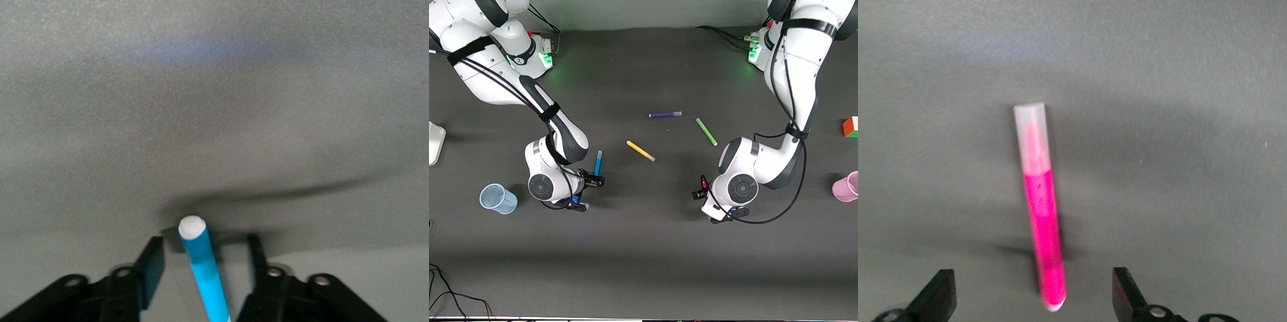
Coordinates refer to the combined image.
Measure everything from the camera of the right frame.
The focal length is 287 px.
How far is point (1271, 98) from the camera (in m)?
0.147
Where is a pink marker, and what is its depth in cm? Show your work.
Position in the image: (1043, 222)
Edge pixels: (1028, 209), (1056, 205)
Apparent size = √((1056 - 1028)² + (209 - 205)²) = 28 px
Actual size ≈ 1.6 cm
Depth = focal length · actual size / apparent size = 287 · 1.6 / 28 = 16.4 cm
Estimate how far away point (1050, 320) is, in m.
0.210
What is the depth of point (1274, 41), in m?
0.137
